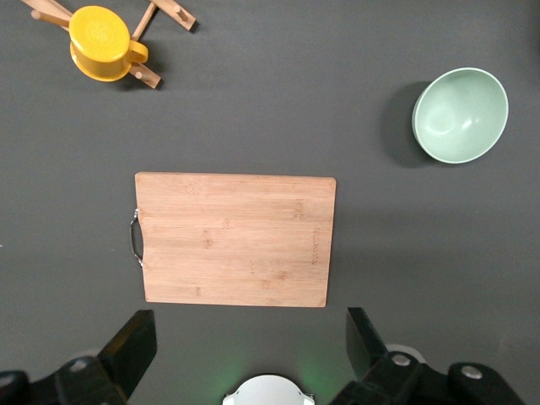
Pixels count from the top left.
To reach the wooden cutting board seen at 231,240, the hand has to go left.
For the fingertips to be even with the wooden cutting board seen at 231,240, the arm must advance 39.8 centimetres.
